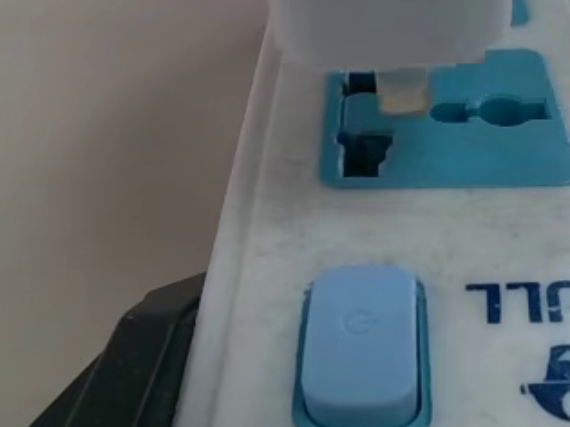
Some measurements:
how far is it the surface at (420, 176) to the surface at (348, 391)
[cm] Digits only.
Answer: 3.3
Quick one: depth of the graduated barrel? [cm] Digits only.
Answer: Not in this picture.
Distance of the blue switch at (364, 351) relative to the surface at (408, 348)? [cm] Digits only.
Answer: 0.4
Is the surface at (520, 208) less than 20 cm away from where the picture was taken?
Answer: Yep.
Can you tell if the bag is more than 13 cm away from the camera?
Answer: Not in view.
